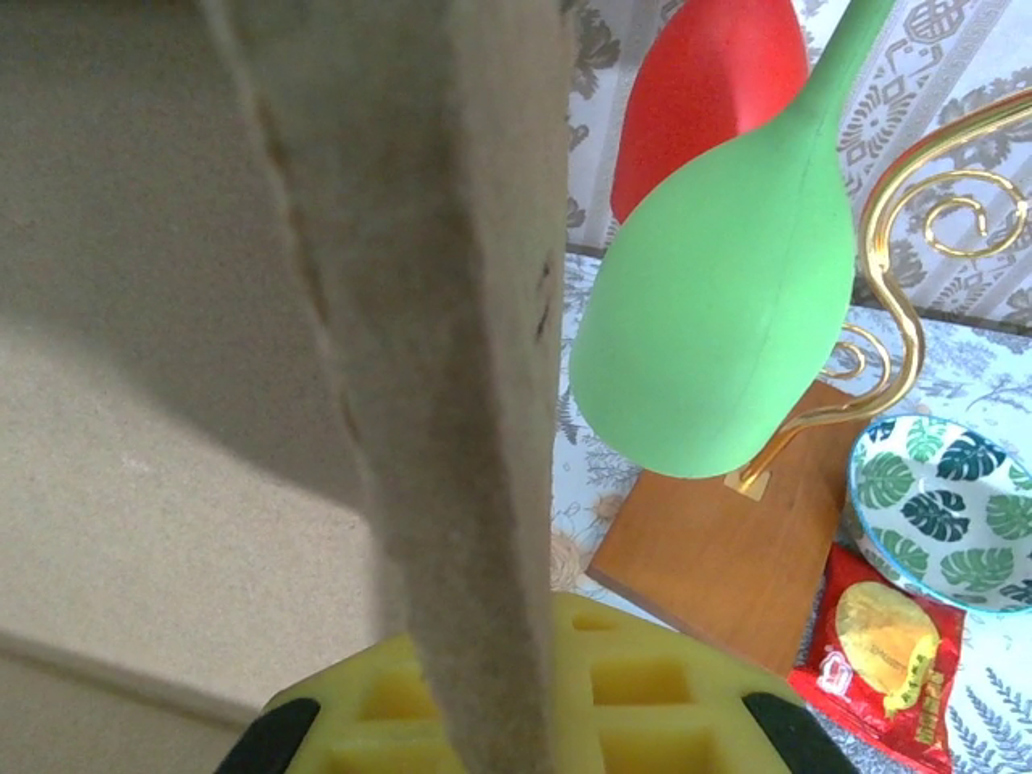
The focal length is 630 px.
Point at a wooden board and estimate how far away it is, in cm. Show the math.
Location: (726, 565)
Edge pixels: (635, 483), (827, 550)
Apparent span = sqrt((827 - 635)^2 + (550 - 483)^2) = 203 px
Physical span: about 12.0 cm
Distance = focal length * physical span / apparent span = 630 * 12.0 / 203 = 37.2 cm
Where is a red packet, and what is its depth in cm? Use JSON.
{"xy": [879, 669], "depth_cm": 33.7}
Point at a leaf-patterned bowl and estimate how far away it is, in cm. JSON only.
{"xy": [940, 495], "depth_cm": 40.5}
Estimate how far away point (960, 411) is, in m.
0.469
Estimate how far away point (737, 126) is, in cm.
24.6
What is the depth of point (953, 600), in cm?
33.2
